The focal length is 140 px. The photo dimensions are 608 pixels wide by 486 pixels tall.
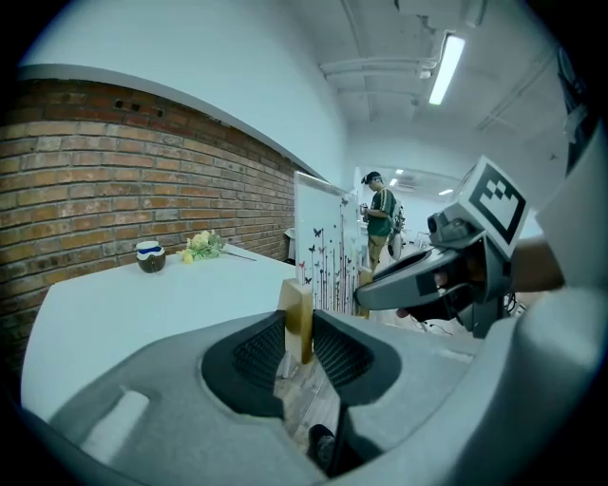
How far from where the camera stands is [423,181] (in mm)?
3413

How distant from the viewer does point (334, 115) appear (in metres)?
1.753

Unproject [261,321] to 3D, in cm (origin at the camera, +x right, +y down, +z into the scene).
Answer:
(-2.7, 5.6, 9.0)

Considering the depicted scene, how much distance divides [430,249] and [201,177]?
0.893 meters

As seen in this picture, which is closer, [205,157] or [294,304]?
[294,304]

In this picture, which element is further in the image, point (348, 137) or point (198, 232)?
point (348, 137)

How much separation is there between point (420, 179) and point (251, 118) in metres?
4.965

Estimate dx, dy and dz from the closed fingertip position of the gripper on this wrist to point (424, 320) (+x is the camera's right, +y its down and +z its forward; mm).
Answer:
(137, 41, 15)

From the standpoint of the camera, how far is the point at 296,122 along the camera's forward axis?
3.366 ft

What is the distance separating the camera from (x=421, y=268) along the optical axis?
0.099 m

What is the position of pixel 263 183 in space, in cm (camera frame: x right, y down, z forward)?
(-29.0, -44.2, 104.5)

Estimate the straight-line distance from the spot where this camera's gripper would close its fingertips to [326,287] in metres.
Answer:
0.020

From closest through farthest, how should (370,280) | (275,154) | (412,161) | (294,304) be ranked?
(294,304)
(370,280)
(275,154)
(412,161)

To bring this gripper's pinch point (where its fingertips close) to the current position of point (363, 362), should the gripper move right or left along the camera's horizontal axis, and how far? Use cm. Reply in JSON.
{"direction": "right", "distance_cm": 2.3}

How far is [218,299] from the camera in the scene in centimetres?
30.6

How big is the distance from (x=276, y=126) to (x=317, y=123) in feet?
2.678

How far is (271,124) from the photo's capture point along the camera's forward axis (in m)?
0.789

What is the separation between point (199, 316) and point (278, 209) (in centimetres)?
114.5

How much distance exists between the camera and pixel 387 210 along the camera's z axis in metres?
1.588

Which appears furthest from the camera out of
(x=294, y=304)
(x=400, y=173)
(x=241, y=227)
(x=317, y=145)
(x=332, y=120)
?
(x=400, y=173)

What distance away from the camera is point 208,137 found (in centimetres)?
57.9

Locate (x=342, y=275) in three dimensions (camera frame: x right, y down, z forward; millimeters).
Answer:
(37, 32, 124)

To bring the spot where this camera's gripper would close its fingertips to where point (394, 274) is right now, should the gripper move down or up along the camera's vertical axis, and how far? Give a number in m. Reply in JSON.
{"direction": "up", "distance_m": 0.022}

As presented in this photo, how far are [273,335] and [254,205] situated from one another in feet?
3.386

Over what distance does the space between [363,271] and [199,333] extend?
5.92 inches

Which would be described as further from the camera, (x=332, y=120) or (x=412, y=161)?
(x=412, y=161)

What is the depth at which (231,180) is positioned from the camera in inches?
31.09
